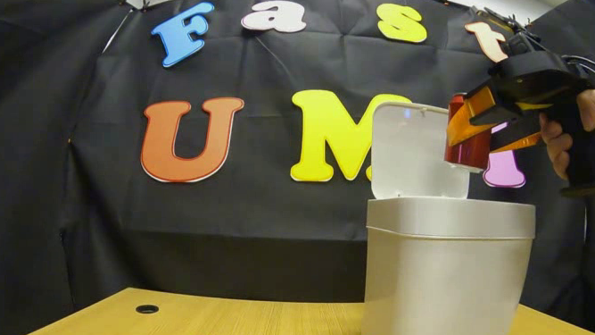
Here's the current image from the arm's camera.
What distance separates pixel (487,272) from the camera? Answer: roughly 0.232 m
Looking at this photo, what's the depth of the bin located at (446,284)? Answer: roughly 0.234 m
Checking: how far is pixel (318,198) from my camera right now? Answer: roughly 0.678 m
